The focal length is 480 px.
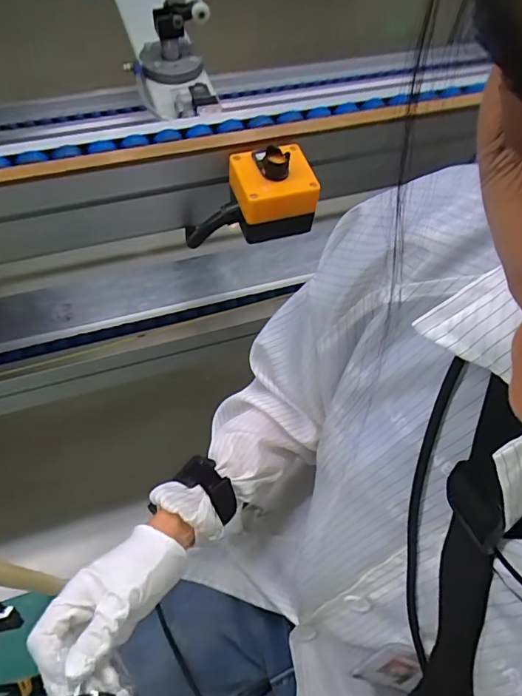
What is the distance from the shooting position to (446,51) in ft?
4.552

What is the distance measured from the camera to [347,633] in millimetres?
376

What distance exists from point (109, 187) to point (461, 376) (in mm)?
422

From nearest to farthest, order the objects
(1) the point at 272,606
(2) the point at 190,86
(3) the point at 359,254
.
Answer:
(3) the point at 359,254 < (1) the point at 272,606 < (2) the point at 190,86

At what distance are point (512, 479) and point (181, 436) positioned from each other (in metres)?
1.252

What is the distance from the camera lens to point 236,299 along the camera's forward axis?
33.94 inches

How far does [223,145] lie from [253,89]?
82.5cm

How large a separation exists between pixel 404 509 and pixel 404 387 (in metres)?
0.075

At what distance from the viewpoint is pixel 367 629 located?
36.3cm

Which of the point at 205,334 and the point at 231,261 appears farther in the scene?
the point at 231,261

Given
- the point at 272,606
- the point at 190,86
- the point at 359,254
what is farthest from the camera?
the point at 190,86

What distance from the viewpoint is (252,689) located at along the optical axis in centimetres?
52.0

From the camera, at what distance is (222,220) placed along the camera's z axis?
0.535m

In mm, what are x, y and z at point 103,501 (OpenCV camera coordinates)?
(-447, 435, 1352)

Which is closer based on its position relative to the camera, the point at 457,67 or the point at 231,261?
the point at 231,261

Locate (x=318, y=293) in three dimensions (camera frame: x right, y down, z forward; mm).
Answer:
(37, -35, 308)

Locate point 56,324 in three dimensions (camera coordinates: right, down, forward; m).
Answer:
(-0.353, -0.041, 0.821)

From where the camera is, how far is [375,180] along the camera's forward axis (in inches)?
27.02

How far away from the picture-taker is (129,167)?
497 millimetres

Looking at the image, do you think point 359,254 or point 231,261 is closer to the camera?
point 359,254

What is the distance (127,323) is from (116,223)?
292 mm

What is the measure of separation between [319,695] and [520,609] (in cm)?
29.7

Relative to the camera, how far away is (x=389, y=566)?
12.51 inches
